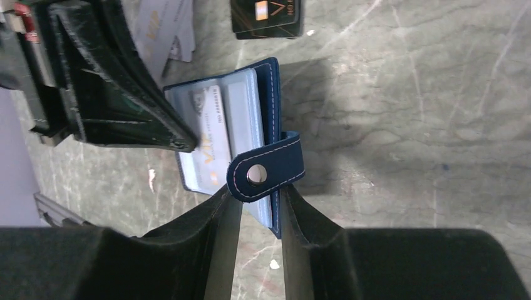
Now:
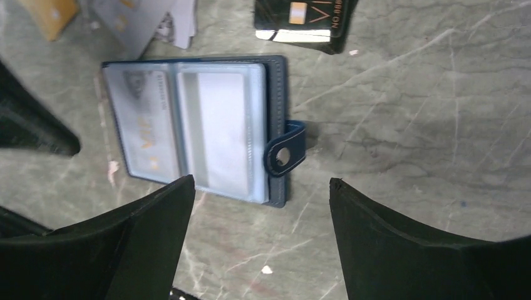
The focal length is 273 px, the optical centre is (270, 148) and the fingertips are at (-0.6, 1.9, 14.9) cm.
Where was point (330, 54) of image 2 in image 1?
[292, 39]
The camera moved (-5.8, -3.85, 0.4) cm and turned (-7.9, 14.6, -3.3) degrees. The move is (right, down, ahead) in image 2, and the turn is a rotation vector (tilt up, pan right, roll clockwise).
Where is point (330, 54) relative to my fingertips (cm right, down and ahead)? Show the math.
Same point in image 1: (292, 39)
Lens distortion: small
Without the rotation = (292, 39) rotated by (7.9, -14.6, 3.3) degrees = (229, -9)
Disparity in x = 229 − 330 = -101 px
Pixels from centre = 229 − 270 = -41 px
Depth = (focal length × move right − pixels from centre × move ahead) / disparity = (273 × (-5.8) − (-41) × 0.4) / (-101) = (-1583.4 − (-16.4)) / (-101) = -1567 / (-101) = 15.5 cm
Right of the camera = (x − centre x) × depth / focal length = (330 − 270) × 15.5 / 273 = 3.4 cm
Down from the camera = (y − centre y) × depth / focal length = (54 − 148) × 15.5 / 273 = -5.3 cm
Offset = (right, down, depth) − fingertips = (3.4, -5.3, 15.5) − (-0.6, 1.9, 14.9) = (4.0, -7.2, 0.6) cm
Between the fingers? no
